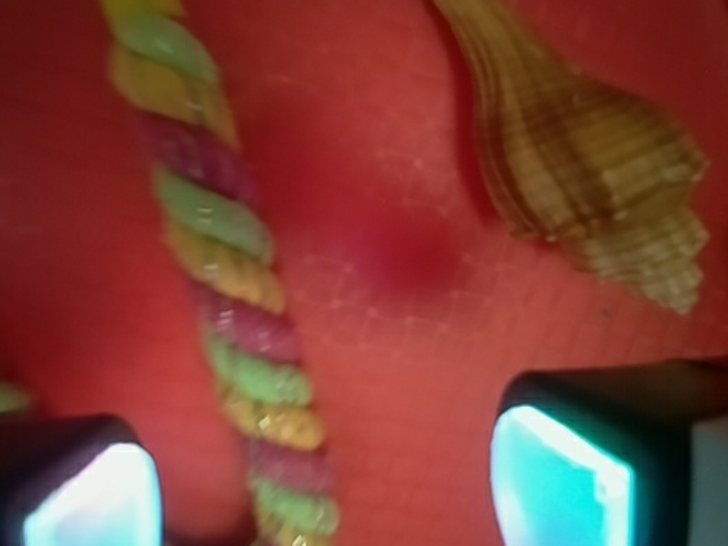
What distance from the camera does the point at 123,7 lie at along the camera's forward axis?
0.220 feet

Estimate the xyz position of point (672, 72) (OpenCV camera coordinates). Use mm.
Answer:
(64, -41, 92)

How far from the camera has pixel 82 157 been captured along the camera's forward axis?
79mm

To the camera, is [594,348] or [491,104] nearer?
[491,104]

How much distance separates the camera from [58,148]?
0.257ft

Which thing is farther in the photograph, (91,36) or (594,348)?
(594,348)

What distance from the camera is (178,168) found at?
0.072m

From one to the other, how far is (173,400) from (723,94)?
0.449 feet

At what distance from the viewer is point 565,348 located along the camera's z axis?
10.8 cm

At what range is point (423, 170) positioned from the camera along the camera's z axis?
90 mm

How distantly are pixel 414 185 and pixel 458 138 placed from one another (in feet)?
0.041

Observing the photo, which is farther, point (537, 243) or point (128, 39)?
point (537, 243)

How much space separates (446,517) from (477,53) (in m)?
0.109

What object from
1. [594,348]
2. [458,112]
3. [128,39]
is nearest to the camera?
[128,39]

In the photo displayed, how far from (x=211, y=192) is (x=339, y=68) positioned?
0.033 meters

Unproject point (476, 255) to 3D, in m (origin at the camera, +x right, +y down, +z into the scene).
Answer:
(0.024, -0.004, 0.097)

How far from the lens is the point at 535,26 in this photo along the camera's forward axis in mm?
85

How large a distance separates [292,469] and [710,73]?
0.120 m

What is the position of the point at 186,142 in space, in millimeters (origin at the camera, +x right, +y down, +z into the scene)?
(-29, -21, 71)

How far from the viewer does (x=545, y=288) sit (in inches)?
4.02

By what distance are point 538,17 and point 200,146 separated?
6.8 centimetres

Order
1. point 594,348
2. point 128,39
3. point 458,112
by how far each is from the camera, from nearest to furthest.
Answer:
point 128,39
point 458,112
point 594,348

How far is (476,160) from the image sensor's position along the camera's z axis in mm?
91
